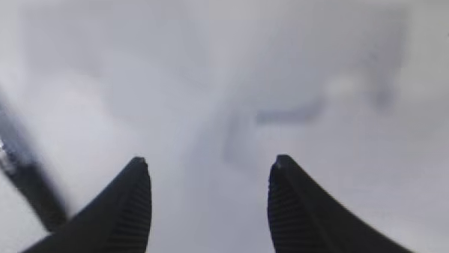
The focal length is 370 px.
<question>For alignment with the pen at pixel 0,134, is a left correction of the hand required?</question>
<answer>yes</answer>
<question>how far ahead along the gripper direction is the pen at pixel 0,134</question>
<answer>About 1.3 in.</answer>
